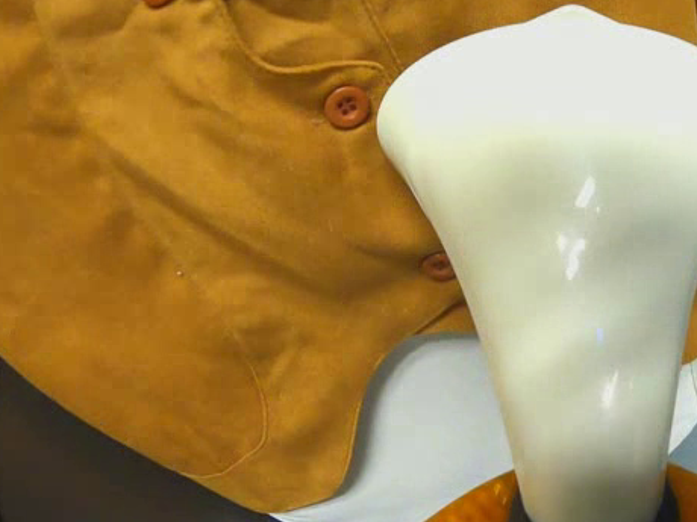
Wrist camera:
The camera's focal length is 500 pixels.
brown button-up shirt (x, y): x=221, y=123
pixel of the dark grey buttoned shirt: not in the image
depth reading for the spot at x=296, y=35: 5 inches
